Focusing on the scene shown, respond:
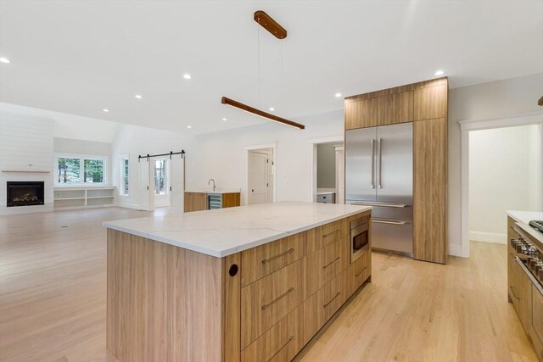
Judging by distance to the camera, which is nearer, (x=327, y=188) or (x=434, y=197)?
(x=434, y=197)

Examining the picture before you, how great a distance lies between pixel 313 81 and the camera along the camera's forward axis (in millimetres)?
3693

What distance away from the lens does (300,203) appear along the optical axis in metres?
3.20

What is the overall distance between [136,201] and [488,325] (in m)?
10.3

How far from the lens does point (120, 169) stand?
10.3 meters

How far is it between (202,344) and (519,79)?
4.92 m

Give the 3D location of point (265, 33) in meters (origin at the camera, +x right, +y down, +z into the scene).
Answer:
(-0.06, -1.49, 2.50)

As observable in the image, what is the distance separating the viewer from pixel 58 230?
5617 millimetres

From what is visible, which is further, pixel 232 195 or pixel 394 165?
pixel 232 195

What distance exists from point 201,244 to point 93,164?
11646 mm

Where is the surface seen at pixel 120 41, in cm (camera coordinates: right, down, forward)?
(-163, -151, 267)

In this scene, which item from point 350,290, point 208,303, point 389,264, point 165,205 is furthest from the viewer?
point 165,205

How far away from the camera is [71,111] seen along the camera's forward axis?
17.8 ft

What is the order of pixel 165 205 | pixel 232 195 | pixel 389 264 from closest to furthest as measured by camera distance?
1. pixel 389 264
2. pixel 232 195
3. pixel 165 205

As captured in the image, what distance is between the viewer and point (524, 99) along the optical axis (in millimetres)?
3430

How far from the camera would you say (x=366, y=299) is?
246 cm

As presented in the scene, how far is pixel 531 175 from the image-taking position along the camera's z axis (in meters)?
4.23

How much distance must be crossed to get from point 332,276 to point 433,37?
256 cm

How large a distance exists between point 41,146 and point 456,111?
11611 millimetres

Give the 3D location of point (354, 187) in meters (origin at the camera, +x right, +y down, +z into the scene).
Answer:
(1.40, 0.11, 4.20)

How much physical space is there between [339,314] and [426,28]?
9.13 ft

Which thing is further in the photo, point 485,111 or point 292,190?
point 292,190

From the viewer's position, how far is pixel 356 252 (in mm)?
2449
